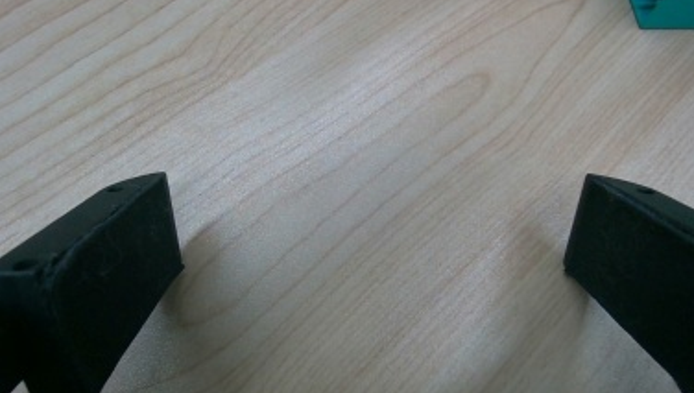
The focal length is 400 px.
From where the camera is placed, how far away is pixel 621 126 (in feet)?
0.362

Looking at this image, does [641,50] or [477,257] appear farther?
[641,50]

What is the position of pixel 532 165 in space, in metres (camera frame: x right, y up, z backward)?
(0.049, 0.008, -0.105)

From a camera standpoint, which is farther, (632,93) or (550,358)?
(632,93)

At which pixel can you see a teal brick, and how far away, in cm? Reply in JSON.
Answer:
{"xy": [676, 4], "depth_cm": 11.6}

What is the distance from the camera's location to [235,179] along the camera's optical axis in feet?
0.338

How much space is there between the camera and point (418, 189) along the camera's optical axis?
0.102 m

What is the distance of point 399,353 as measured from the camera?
0.087m

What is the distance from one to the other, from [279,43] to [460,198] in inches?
2.75

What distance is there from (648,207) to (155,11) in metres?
0.137

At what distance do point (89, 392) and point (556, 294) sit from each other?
0.303ft

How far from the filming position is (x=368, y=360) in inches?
3.40

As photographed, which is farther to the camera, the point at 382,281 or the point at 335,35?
the point at 335,35

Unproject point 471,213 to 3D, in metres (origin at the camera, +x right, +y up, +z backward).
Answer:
(0.031, -0.004, -0.100)

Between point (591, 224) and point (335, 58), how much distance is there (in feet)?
0.263

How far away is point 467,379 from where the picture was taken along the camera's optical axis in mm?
85

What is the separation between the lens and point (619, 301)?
72 millimetres

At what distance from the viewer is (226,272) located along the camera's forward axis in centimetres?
9.4
